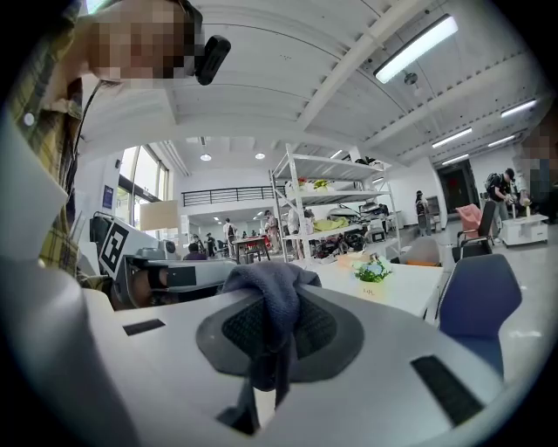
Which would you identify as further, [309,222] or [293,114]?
[293,114]

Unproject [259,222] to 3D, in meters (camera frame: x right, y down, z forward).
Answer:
(-1.682, 0.235, 9.145)

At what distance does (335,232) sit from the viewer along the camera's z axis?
1.365 metres

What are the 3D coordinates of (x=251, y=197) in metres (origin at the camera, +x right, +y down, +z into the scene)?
(-1.859, -1.234, 7.529)

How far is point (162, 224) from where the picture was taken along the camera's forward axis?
257.1 cm

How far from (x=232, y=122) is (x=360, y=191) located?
82.18 inches

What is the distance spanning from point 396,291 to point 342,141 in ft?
9.411

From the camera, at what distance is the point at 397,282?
0.504 meters

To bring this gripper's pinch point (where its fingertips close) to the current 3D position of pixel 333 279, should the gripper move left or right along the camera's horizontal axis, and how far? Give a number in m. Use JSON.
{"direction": "right", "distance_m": 0.318}

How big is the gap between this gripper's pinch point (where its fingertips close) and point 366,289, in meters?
0.588

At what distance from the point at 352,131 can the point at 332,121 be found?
2.206 feet

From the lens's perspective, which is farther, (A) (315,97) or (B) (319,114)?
(B) (319,114)

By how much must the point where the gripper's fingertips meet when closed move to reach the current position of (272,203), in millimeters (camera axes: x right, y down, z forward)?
(-646, -954, 7742)

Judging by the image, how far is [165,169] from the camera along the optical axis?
4.989 meters

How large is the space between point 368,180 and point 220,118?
296.3 cm

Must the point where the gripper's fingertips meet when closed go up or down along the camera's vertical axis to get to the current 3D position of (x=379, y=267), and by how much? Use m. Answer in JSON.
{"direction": "down", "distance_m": 0.146}

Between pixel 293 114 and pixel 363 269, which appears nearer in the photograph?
pixel 363 269

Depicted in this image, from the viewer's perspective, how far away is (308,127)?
6.933 feet

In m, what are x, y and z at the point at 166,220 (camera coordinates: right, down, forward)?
(-2.851, 0.040, 2.615)

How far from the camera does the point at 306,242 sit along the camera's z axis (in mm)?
1216

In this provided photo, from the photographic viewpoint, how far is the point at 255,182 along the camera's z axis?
7644 mm

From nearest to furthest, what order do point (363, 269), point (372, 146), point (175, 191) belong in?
point (363, 269), point (372, 146), point (175, 191)

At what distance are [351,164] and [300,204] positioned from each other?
1091 mm

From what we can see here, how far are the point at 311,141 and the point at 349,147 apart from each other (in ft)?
3.201

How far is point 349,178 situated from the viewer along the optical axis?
2.351 m

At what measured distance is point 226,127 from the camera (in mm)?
1594

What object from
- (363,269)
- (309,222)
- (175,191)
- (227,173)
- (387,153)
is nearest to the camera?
(363,269)
